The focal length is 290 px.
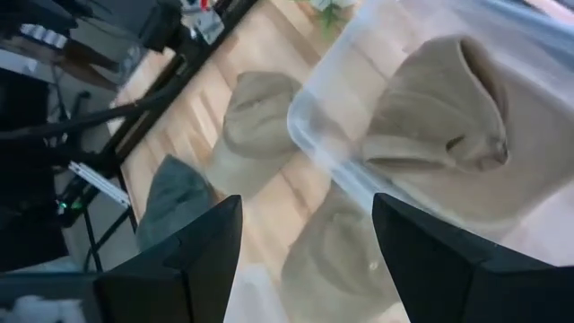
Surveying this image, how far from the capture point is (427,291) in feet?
0.239

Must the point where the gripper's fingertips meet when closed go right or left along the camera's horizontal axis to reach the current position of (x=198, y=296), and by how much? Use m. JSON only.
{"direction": "left", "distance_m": 0.030}

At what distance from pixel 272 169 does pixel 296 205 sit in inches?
2.89

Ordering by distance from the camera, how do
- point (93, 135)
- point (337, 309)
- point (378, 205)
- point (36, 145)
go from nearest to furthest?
point (378, 205)
point (337, 309)
point (36, 145)
point (93, 135)

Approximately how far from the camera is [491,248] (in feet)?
0.214

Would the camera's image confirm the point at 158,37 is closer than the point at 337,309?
No

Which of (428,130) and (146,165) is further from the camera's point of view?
(146,165)

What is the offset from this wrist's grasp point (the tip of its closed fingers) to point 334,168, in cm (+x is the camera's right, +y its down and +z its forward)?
(3.5, -1.2, 16.8)

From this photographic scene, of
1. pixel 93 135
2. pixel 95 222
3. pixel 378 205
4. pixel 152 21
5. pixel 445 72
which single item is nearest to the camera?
pixel 378 205

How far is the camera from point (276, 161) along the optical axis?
474 millimetres

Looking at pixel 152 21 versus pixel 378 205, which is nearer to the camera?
pixel 378 205

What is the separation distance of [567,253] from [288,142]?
1.102 ft

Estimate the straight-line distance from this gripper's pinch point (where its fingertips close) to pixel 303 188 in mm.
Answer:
341

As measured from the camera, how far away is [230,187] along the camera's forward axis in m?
0.512

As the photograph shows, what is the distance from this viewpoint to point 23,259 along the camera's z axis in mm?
2084

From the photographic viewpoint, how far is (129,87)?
74.3 cm

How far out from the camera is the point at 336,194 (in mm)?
321

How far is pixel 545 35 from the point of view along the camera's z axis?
1.026 feet

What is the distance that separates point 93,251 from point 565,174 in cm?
280.1

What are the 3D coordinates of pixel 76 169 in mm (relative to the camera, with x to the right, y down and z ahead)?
(-474, 18, 652)

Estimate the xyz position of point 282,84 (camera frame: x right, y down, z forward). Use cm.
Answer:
(-0.5, -12.3, 47.0)

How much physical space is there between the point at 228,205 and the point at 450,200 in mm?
304

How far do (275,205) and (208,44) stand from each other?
1.159 ft

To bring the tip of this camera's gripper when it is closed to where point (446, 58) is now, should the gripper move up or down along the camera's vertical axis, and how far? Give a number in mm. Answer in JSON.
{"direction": "up", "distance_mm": 121}

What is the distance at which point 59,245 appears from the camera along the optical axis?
2.354 meters

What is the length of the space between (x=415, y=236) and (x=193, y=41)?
0.591 metres

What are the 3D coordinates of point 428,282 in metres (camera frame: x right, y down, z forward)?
(0.036, 0.031, 0.073)
